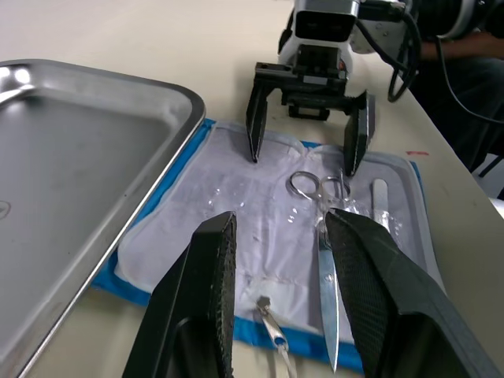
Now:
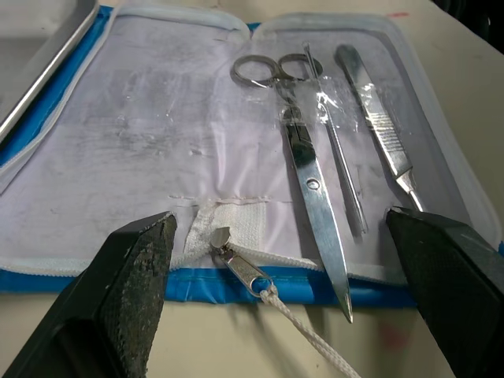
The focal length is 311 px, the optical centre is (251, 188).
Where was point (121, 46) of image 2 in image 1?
[215, 148]
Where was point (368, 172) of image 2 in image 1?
hidden
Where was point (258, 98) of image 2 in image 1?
[303, 206]
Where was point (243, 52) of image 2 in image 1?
[298, 166]
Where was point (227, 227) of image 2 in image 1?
[268, 297]
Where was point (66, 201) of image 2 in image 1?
[171, 254]
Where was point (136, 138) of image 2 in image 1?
hidden
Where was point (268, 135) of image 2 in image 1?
[304, 235]
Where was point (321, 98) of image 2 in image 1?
hidden
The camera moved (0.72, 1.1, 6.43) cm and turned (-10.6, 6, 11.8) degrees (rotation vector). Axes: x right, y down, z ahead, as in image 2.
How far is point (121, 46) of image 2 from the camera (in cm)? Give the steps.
Same point in image 1: (215, 148)
Lens distortion: small
With the camera's turn undone = (215, 148) rotated by (10.6, -6, -11.8) degrees = (165, 99)
Parallax in y = 99 - 46 = 53 px
Pixels from centre = 99 - 188 = -89 px
Depth = (focal length × move down - pixels from centre × move ahead) / parallax = (311 × 1.1 - (-89) × 6.43) / 53 = (342.1 - (-572.27)) / 53 = 914.37 / 53 = 17.3 cm
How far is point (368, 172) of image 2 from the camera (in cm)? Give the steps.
Same point in image 1: hidden, so can't triangulate
Depth ≈ 11.8 cm
